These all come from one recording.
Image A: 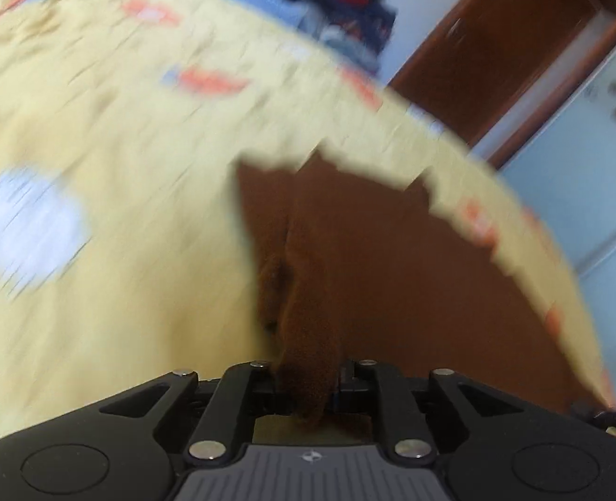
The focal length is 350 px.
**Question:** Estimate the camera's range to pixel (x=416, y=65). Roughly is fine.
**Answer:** 220 cm

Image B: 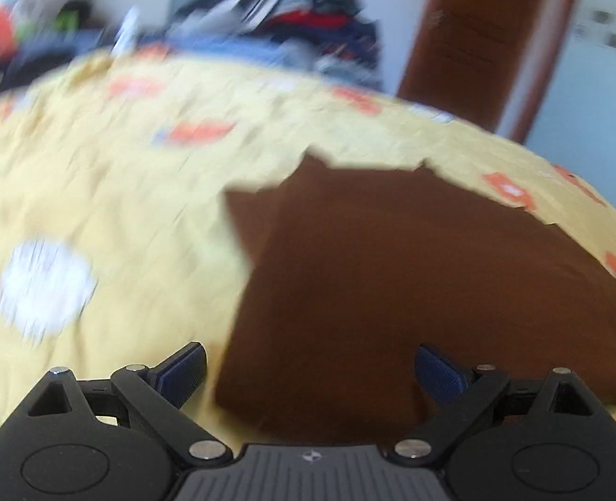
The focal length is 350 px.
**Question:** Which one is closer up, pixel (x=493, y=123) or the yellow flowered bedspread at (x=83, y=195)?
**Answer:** the yellow flowered bedspread at (x=83, y=195)

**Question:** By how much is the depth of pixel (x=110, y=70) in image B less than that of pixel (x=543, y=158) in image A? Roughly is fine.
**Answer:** 81 cm

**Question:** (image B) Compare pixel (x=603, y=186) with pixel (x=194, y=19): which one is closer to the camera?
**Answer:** pixel (x=603, y=186)

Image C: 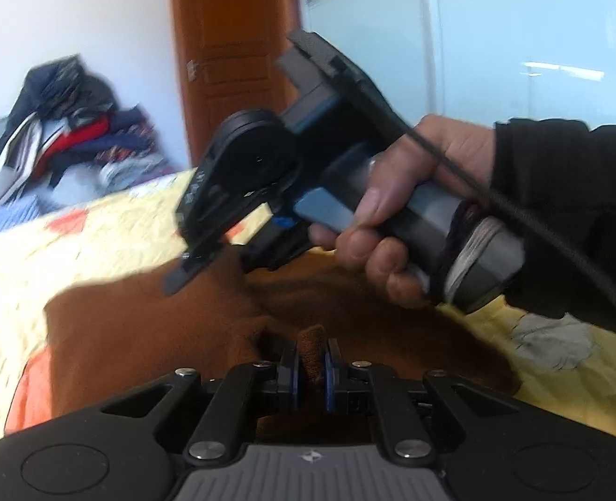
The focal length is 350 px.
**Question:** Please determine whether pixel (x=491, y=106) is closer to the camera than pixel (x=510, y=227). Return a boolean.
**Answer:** false

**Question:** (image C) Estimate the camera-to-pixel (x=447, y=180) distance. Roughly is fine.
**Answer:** 15 cm

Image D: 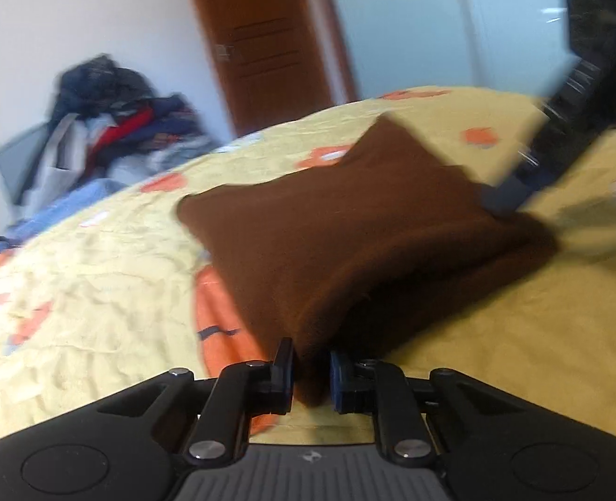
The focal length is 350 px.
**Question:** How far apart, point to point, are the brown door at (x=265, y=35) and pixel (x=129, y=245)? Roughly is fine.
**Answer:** 250 cm

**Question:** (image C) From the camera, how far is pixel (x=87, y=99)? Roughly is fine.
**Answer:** 155 cm

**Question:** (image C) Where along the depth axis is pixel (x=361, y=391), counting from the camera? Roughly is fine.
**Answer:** 9 cm

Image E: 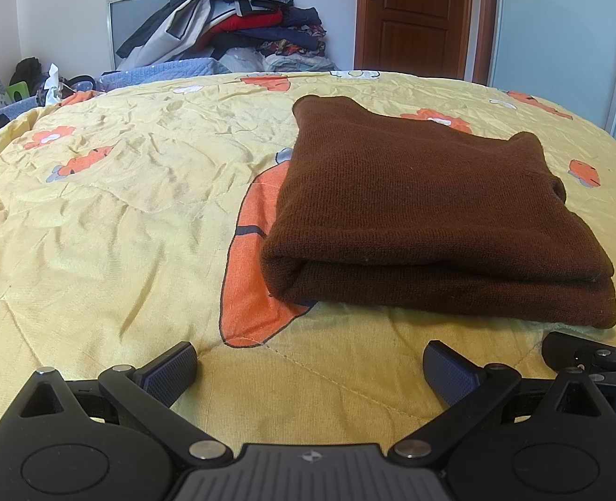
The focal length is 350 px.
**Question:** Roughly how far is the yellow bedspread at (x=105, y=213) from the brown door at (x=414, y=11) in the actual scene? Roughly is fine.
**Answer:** 267 cm

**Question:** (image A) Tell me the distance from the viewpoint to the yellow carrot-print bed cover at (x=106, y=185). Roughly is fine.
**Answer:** 18 cm

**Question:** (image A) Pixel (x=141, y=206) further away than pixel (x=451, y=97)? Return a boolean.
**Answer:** false

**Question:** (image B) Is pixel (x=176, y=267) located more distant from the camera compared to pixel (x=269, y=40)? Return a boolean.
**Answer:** false

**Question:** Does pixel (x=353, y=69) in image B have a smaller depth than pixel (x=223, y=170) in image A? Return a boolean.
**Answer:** false

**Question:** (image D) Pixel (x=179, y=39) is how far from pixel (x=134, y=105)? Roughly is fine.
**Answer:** 76 cm

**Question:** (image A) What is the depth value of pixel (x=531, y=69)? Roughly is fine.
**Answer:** 209 cm

